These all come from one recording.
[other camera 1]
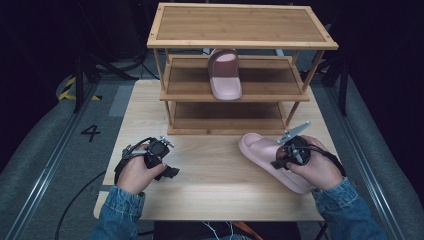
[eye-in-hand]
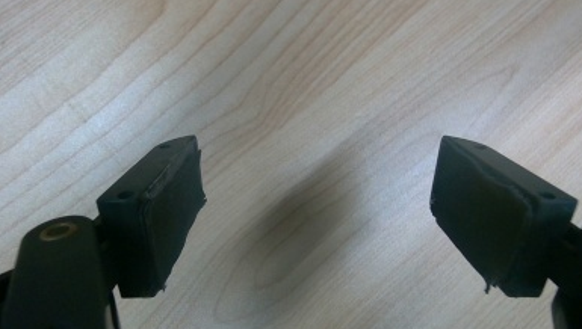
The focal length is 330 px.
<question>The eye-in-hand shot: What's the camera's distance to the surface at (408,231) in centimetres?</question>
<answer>~14.3 cm</answer>
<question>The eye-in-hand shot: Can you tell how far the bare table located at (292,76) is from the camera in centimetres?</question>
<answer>~14.6 cm</answer>
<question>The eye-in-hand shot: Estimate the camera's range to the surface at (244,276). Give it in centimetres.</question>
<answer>~13.8 cm</answer>
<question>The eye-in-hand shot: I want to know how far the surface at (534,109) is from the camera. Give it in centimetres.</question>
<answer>~14.9 cm</answer>
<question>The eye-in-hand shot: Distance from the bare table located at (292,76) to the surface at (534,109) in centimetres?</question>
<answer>~11.3 cm</answer>
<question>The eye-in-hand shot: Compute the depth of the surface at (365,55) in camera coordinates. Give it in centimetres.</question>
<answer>~14.8 cm</answer>
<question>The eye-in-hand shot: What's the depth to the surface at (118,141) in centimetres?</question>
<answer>~14.0 cm</answer>
